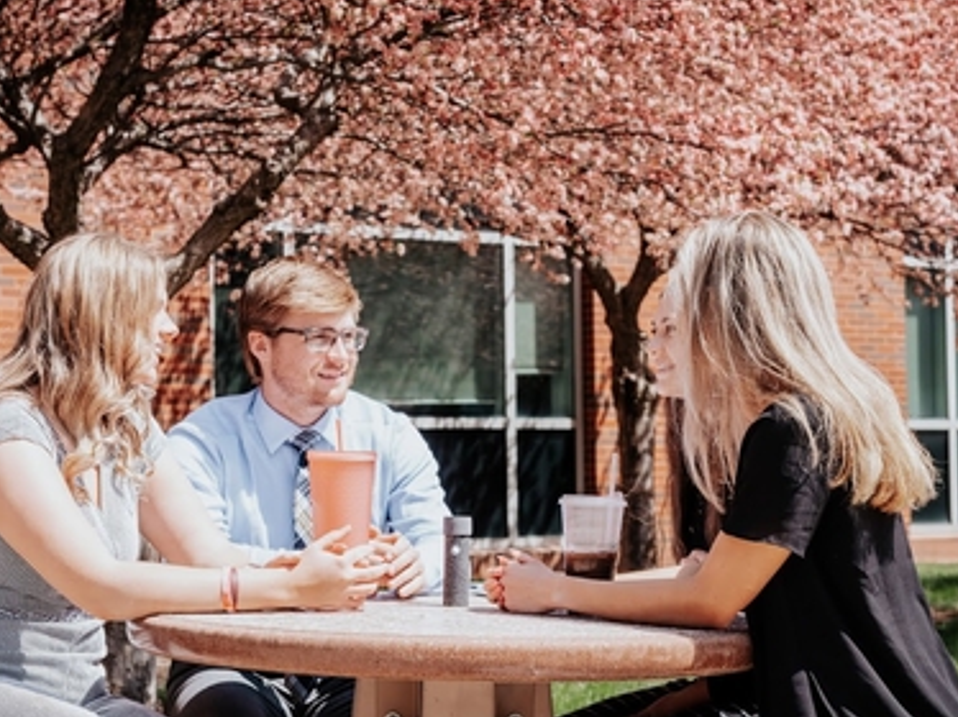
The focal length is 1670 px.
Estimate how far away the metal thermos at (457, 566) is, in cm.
324.0
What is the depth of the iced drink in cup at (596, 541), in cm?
317.2
